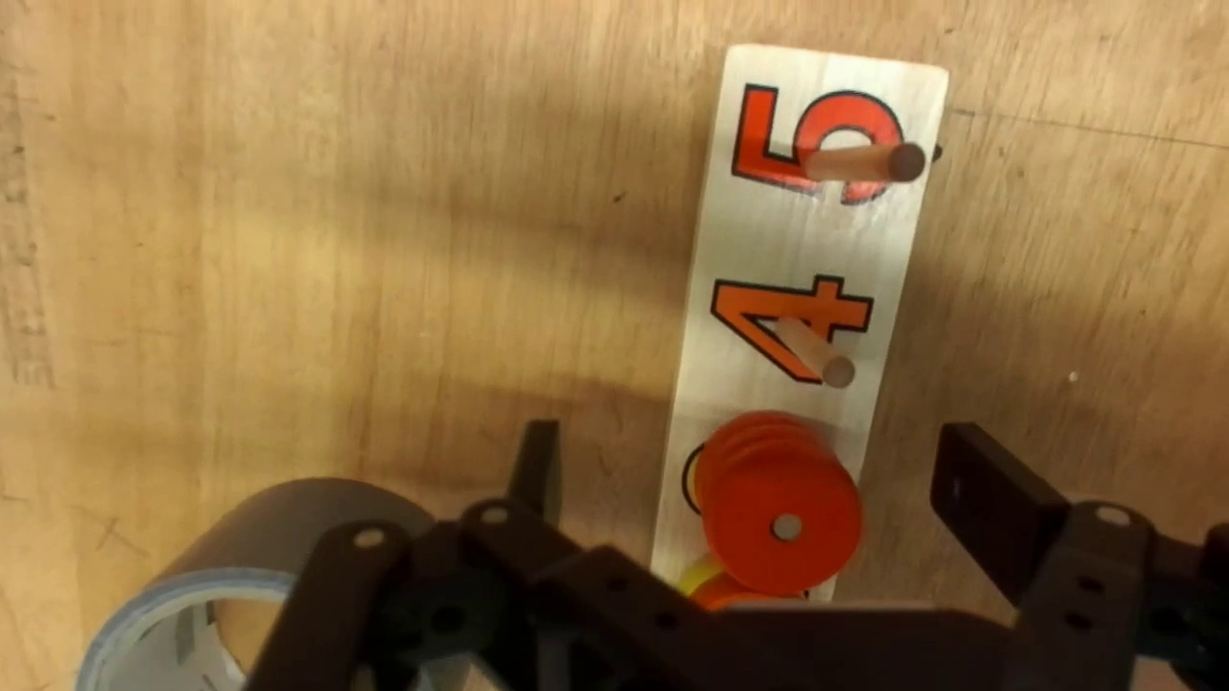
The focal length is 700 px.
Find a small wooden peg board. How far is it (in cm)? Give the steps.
Location: (804, 243)
Edge pixels: (687, 303), (891, 339)
Apparent size = √((891 - 687)² + (339 - 303)²) = 207 px
True size ≈ 5.7 cm
Distance from the camera = focal length · true size / apparent size = 700 · 5.7 / 207 = 19.3 cm
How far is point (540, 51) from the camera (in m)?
0.18
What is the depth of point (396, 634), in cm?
10.5
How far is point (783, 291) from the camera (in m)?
0.19
